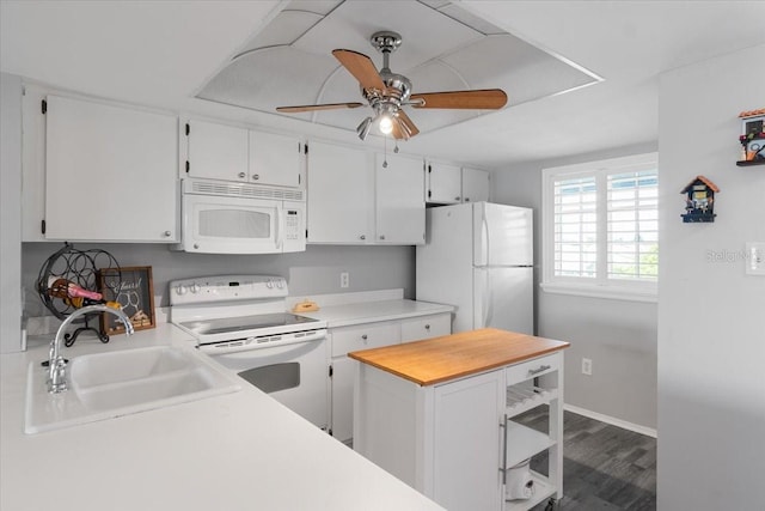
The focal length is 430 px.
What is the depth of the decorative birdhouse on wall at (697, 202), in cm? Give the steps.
Opposite edges: (699, 175), (699, 223)
True size ≈ 20.5 cm
Size in the image = 223 - 175 = 48 px
Depth = focal length * true size / size in the image = 430 * 20.5 / 48 = 183.6 cm
